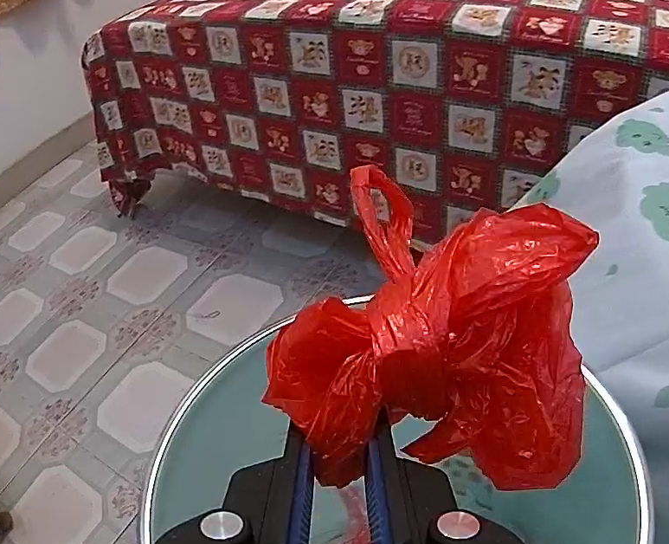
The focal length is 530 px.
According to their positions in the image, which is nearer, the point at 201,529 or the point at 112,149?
the point at 201,529

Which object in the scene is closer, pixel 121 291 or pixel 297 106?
pixel 297 106

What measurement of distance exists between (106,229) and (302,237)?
0.631 meters

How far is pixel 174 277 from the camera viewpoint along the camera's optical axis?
1283 millimetres

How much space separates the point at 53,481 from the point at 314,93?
88.2 cm

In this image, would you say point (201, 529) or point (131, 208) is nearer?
point (201, 529)

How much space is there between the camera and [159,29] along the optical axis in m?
0.999

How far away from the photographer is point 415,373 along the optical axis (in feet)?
0.353

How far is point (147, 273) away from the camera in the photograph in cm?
131.1

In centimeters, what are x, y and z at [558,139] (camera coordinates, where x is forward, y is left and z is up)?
(71.7, -32.6, 19.6)

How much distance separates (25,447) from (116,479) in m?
0.255

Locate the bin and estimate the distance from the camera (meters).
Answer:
(613,417), 0.207 meters

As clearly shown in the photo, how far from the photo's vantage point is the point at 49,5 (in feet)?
5.503

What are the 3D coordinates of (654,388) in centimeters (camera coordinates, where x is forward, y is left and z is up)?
(21.9, -15.4, -5.5)

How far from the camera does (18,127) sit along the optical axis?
1757 millimetres

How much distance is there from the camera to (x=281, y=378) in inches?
4.35

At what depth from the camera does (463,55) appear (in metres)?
0.719

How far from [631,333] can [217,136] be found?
1016 mm
